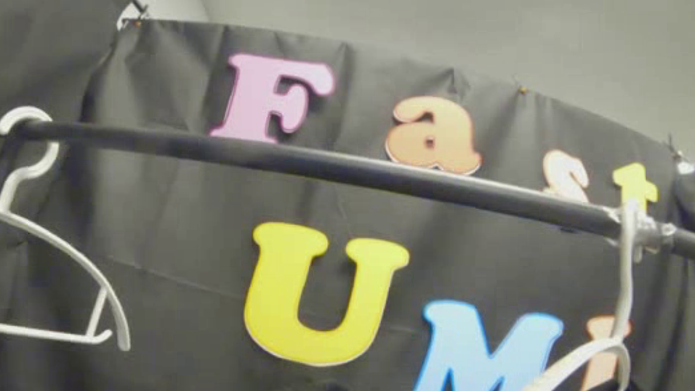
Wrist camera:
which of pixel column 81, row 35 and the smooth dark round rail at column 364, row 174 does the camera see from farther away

pixel column 81, row 35

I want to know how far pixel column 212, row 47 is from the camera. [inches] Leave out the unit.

45.0

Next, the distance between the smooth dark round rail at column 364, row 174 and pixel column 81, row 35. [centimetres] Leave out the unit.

111.7

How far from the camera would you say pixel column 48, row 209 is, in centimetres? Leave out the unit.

80.2

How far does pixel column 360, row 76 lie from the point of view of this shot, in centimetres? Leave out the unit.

116.0

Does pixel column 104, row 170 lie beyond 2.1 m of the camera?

No.

